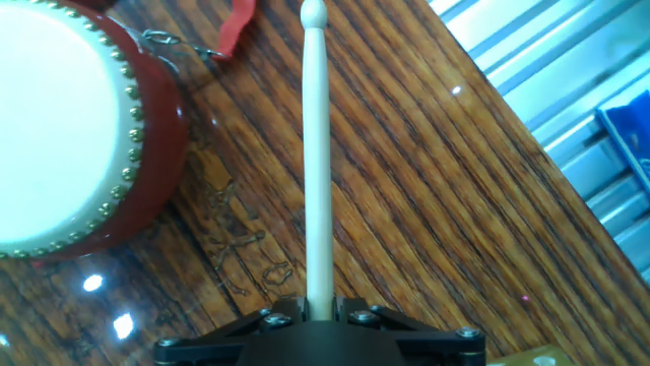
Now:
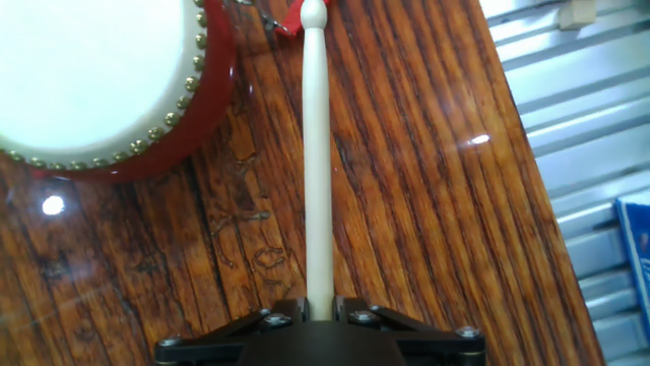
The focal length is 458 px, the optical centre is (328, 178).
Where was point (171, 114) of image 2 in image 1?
[126, 169]
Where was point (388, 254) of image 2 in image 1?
[390, 234]
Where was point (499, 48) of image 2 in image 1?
[431, 3]
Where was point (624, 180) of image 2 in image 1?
[599, 88]
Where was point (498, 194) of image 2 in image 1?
[477, 143]
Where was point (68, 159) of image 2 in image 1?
[47, 241]
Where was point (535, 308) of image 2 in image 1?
[551, 241]
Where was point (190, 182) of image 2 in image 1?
[180, 226]
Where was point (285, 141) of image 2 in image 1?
[257, 159]
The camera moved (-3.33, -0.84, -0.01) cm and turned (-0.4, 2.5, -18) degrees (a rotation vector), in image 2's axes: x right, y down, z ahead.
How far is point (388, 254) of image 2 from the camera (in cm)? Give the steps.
In image 1: (390, 234)
Lens distortion: small
Without the rotation = (390, 234) rotated by (0.4, -2.5, 18) degrees = (350, 244)
Shift in x = 350 - 388 = -38 px
Pixels from centre = 350 - 328 = 22 px
Depth = (focal length × move right - pixels from centre × move ahead) / shift = (458 × (-3.33) - 22 × (-0.01)) / (-38) = (-1525.14 - (-0.22)) / (-38) = -1524.92 / (-38) = 40.1 cm
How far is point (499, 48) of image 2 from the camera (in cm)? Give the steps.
In image 1: (431, 3)
Lens distortion: small
Without the rotation = (431, 3) rotated by (0.4, -2.5, 18) degrees = (460, 38)
Shift in x = 460 - 499 = -39 px
Pixels from centre = 460 - 328 = 132 px
Depth = (focal length × move right - pixels from centre × move ahead) / shift = (458 × (-3.33) - 132 × (-0.01)) / (-39) = (-1525.14 - (-1.32)) / (-39) = -1523.82 / (-39) = 39.1 cm
